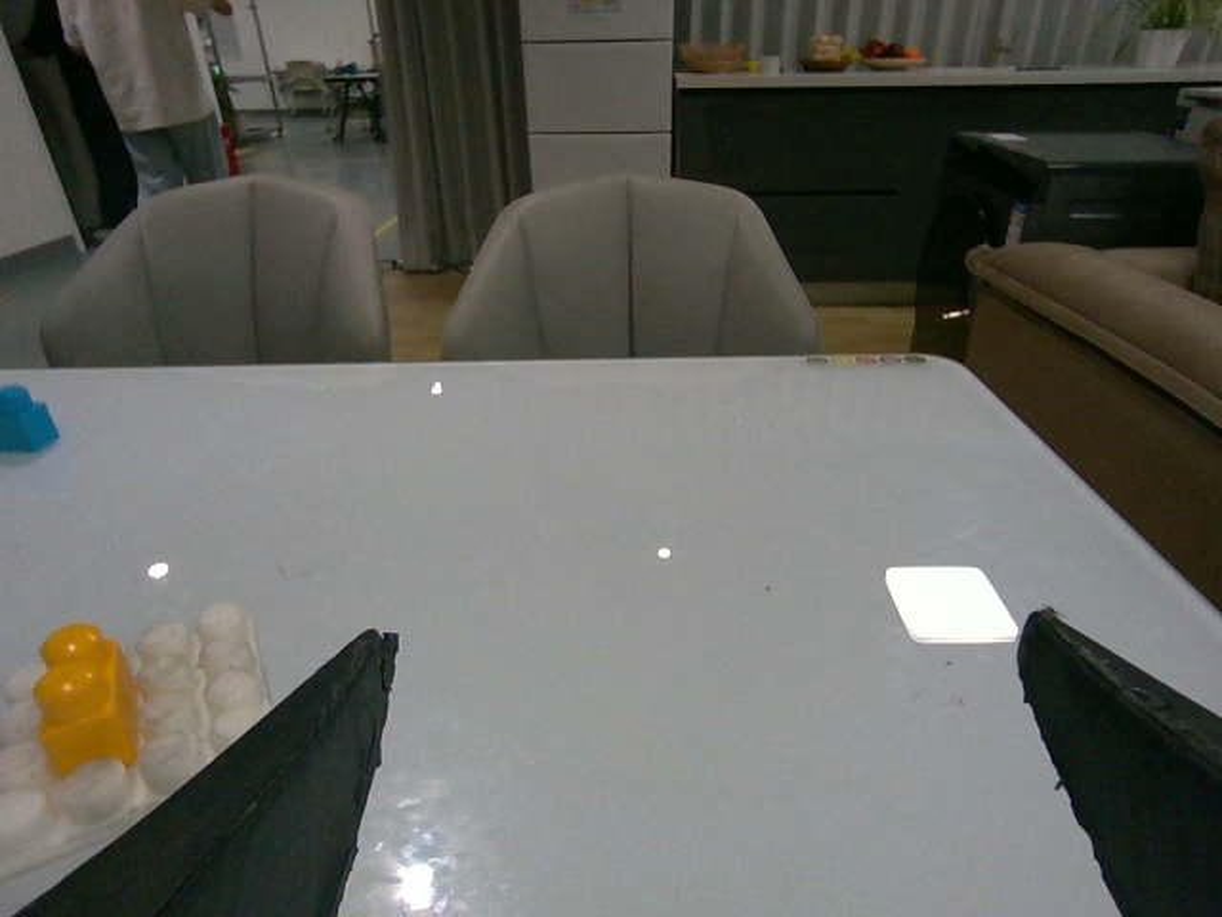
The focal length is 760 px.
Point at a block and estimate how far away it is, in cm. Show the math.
Location: (83, 698)
Endpoints: (75, 626), (94, 760)
Size in the image = sqrt((94 - 75)**2 + (760 - 626)**2) = 135 px
Physical size ~ 6.9 cm
Depth = focal length * physical size / size in the image = 760 * 6.9 / 135 = 38.8 cm
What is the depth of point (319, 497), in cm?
64.1
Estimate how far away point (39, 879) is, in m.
0.34
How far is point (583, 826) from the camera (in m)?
0.37
